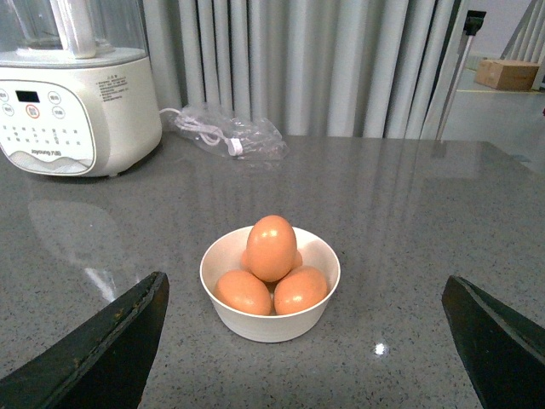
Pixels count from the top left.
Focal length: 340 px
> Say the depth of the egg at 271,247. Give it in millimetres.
Around 277 millimetres.
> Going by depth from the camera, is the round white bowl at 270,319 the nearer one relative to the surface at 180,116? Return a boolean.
True
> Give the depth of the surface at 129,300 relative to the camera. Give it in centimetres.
Somewhere near 8.3 centimetres.
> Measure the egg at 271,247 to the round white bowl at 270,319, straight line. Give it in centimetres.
Roughly 5.8 centimetres.
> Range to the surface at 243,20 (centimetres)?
61.6 centimetres from the camera.
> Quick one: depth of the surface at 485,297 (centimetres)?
It's about 8.7 centimetres away.
